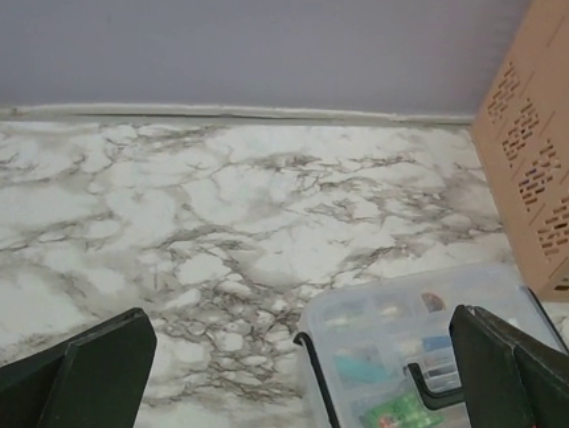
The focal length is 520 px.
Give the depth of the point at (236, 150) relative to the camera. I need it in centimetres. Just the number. 73.0
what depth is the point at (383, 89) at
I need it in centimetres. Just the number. 79.7
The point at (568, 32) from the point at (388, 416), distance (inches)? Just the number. 19.0
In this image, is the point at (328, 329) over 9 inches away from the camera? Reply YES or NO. YES
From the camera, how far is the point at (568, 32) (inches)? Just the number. 22.8
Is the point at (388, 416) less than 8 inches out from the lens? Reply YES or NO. NO
